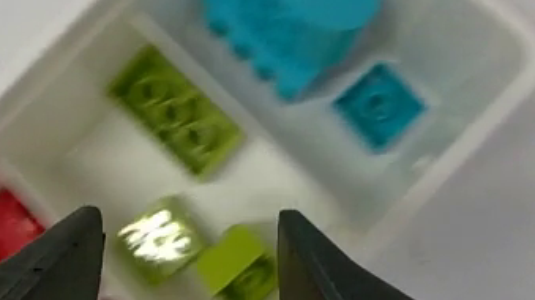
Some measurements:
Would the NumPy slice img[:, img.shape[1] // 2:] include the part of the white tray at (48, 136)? no
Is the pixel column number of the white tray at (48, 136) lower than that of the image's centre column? yes
